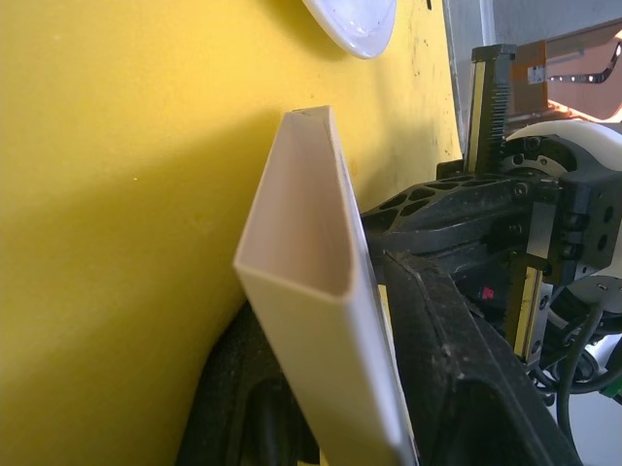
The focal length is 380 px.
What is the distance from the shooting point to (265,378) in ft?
0.20

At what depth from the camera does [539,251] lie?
13.0cm

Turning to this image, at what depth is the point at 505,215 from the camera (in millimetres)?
127

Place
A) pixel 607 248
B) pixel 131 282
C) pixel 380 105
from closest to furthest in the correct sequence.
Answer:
pixel 131 282, pixel 607 248, pixel 380 105

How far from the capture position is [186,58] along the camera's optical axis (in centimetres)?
7.1

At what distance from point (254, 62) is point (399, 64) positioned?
0.14m

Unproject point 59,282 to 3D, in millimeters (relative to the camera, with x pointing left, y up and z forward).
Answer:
(35, -7, 53)

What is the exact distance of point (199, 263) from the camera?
0.07 m

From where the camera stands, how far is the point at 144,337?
0.06m

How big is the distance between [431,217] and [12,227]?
95mm

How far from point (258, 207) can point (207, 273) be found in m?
0.02

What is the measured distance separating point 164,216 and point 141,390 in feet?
0.09

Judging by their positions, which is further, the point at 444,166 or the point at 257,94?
the point at 444,166

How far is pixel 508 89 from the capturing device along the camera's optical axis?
0.473ft

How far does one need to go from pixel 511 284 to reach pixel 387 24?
0.10 m

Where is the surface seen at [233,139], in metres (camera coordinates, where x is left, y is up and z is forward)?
(0.017, 0.020, 0.081)

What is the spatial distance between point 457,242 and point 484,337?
60 mm

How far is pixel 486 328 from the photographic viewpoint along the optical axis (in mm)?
62

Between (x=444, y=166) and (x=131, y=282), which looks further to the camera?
(x=444, y=166)

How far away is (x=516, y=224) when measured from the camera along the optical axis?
13.0cm

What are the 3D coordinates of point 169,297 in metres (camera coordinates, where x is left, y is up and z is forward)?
(0.025, -0.011, 0.066)

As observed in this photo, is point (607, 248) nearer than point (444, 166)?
Yes

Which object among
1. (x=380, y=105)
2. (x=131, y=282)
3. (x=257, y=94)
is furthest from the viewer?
(x=380, y=105)
